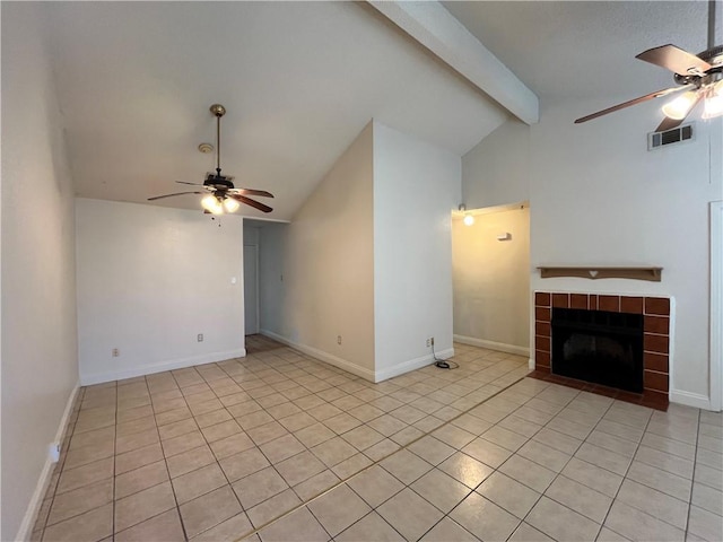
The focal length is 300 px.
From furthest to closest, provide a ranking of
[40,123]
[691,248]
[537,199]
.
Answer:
1. [537,199]
2. [691,248]
3. [40,123]

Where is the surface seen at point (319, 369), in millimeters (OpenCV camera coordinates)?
(-625, 1457, 4406)

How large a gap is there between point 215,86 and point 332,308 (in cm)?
304

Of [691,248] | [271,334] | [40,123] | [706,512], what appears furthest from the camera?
[271,334]

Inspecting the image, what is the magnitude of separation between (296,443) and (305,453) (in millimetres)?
180

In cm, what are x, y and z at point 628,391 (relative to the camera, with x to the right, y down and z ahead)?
(311, 140, 348)

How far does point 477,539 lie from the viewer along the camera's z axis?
5.30 ft

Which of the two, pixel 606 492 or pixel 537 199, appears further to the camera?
pixel 537 199

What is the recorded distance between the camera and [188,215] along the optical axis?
470 centimetres

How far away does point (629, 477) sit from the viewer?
82.1 inches

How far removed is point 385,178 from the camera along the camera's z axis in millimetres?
3906

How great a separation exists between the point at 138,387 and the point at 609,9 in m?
6.33

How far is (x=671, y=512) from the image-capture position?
1.78 meters

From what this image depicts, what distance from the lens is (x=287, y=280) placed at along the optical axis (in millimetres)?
5730

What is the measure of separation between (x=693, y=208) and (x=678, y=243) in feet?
1.22

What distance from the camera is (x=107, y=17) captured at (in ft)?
7.29

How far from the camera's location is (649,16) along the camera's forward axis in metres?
2.54

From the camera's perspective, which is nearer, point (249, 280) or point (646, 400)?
point (646, 400)

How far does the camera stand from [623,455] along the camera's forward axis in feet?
7.62

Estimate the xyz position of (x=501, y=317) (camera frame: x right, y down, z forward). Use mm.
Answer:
(2453, 824, 5254)

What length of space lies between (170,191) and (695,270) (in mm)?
6313

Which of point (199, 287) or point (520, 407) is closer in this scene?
point (520, 407)

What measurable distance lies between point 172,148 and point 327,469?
371 centimetres
